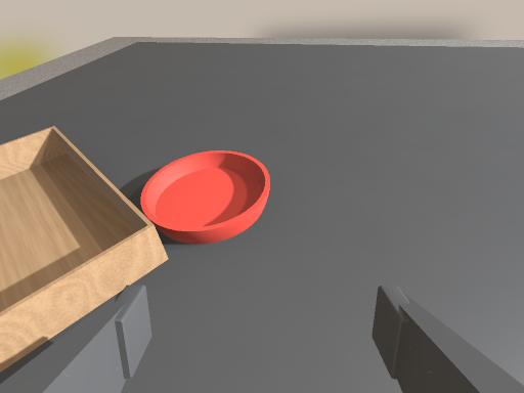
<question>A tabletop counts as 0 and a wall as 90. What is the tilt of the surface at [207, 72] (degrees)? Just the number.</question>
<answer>0</answer>
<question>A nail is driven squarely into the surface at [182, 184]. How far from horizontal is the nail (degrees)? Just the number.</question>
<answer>90</answer>
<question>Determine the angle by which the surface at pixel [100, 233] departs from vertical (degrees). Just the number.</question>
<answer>90</answer>
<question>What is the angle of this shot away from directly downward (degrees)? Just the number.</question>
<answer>50</answer>
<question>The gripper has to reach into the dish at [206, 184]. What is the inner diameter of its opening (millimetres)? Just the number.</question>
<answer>100</answer>
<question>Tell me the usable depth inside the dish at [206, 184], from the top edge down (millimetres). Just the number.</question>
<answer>15</answer>
